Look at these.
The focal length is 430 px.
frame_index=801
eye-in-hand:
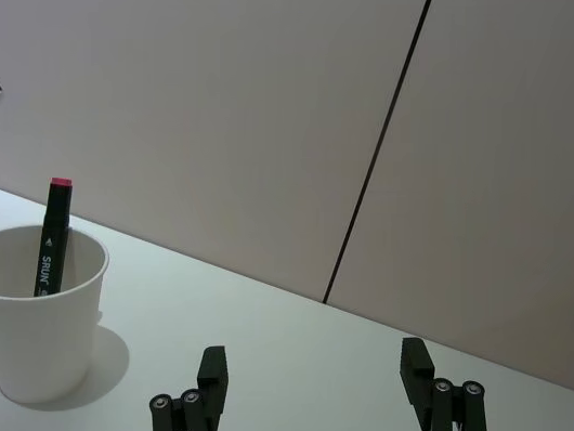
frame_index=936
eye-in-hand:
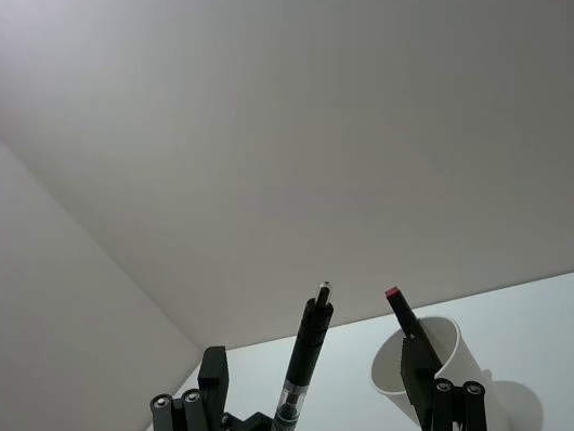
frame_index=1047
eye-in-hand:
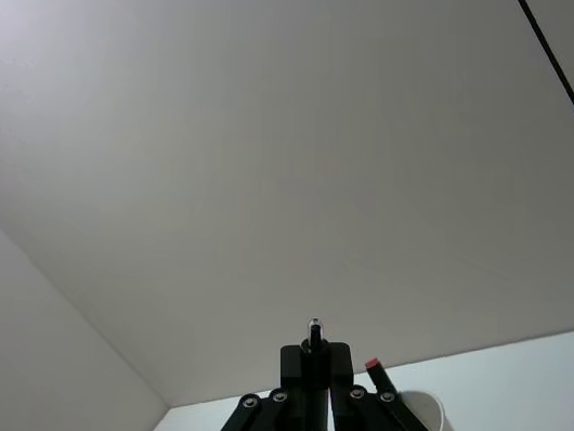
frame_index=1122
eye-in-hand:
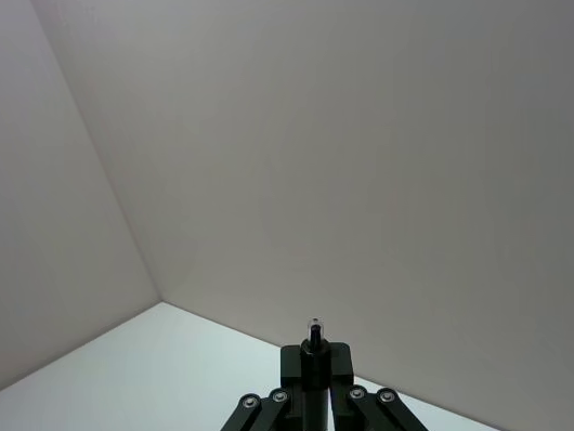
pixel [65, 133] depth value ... 69.9 cm
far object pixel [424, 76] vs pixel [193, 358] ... Pixel [193, 358]
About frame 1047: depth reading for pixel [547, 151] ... 35.5 cm
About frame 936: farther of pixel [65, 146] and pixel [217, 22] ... Pixel [65, 146]
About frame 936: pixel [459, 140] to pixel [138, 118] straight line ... 49.8 cm
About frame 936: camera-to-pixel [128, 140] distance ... 75.0 cm
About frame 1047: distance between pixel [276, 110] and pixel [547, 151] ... 25.9 cm
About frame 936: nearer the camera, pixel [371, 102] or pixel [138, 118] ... Pixel [371, 102]
